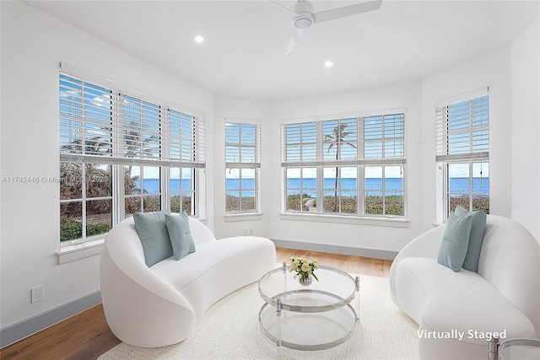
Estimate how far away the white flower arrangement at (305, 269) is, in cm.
237.5
